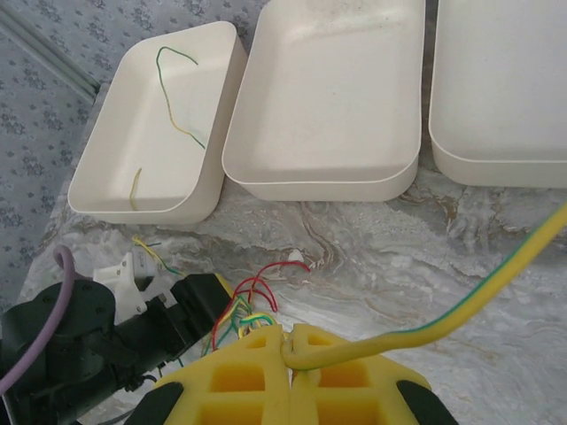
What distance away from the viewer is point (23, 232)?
0.694m

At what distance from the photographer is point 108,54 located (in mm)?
746

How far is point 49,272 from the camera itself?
2.016 feet

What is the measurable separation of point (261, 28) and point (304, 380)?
59.5cm

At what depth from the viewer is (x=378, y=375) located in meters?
0.065

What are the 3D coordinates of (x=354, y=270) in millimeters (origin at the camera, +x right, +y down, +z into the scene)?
(86, 71, 426)

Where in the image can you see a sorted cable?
[172, 119]

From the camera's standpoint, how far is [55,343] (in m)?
0.240

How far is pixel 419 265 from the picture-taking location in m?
0.402

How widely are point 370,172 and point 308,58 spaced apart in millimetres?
254

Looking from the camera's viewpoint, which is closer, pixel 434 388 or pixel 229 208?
pixel 434 388

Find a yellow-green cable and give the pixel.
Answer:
[496,274]

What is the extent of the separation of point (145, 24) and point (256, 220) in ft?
1.543

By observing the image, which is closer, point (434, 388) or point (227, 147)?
point (434, 388)

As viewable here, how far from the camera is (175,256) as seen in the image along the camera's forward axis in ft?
1.739

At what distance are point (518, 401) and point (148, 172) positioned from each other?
0.607 metres

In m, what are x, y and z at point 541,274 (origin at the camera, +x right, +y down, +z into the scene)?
(0.267, 0.064, 0.356)

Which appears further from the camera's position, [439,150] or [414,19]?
[414,19]

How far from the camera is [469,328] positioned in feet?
1.180
